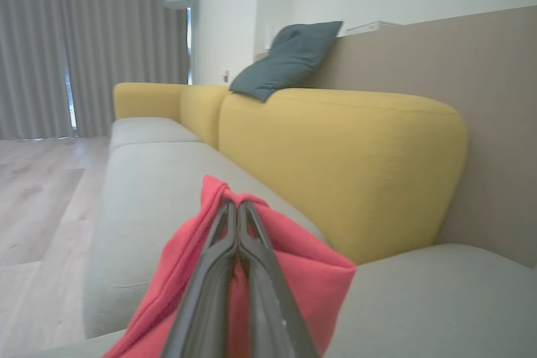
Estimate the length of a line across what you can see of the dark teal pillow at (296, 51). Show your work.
Actual size: about 41.8 cm
Endpoints: (253, 96), (324, 22)
Apparent size = sqrt((324 - 253)^2 + (96 - 22)^2) = 103 px
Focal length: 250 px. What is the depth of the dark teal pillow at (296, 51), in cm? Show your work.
Depth = focal length * actual size / apparent size = 250 * 41.8 / 103 = 101.5 cm
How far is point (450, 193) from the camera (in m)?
0.633
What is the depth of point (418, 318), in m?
0.341
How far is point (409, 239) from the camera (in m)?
0.628
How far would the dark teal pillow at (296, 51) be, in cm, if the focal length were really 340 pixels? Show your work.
Depth = focal length * actual size / apparent size = 340 * 41.8 / 103 = 138.0 cm
